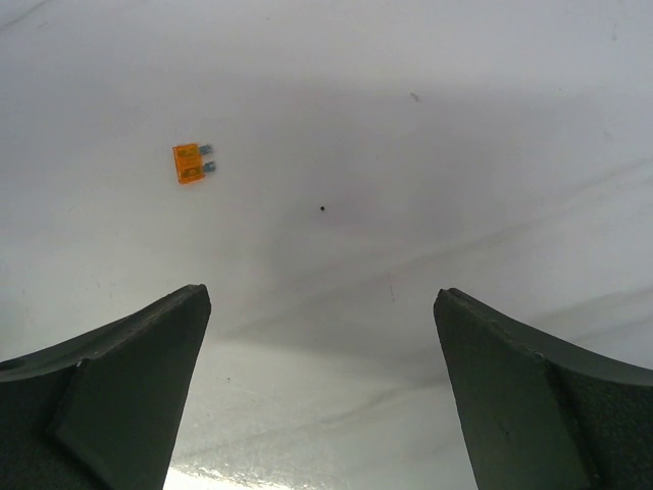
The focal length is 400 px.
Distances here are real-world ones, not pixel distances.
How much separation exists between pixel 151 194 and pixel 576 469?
0.649ft

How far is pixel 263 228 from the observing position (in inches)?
7.63

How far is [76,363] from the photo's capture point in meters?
0.078

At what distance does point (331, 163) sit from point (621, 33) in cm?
15.3

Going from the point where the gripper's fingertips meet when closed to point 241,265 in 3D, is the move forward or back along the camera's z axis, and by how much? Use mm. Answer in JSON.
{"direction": "forward", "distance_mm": 43}

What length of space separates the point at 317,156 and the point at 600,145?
0.436 feet

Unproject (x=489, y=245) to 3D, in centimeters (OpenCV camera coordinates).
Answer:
(7.4, -0.1, 18.4)

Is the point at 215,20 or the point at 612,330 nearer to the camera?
the point at 612,330

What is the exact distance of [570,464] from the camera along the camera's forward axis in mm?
67

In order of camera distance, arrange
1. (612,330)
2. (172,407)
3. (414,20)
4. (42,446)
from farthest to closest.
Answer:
(414,20), (612,330), (172,407), (42,446)

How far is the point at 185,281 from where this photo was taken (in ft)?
0.635

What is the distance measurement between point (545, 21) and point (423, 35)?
0.059 meters

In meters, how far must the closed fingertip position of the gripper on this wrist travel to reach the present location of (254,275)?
0.052

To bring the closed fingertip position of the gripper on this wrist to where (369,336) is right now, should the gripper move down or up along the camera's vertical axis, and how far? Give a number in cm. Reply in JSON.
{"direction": "down", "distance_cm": 2.3}

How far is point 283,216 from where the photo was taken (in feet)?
0.635

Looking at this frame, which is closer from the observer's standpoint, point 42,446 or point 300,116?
point 42,446

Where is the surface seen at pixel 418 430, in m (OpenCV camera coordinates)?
(0.040, 0.081, 0.177)

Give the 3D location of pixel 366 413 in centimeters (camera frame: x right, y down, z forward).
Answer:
(1.7, 7.5, 18.0)

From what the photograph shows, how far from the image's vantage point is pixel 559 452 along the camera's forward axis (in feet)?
0.224

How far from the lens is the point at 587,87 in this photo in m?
0.189

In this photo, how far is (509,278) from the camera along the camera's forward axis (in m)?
0.182

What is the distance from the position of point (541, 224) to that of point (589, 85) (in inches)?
2.83

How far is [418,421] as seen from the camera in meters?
0.177

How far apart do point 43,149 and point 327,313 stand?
0.172 meters

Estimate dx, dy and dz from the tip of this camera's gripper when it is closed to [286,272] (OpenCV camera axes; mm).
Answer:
(-15, -6, 41)

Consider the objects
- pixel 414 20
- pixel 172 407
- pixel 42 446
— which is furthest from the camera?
pixel 414 20

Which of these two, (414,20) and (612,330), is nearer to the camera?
(612,330)
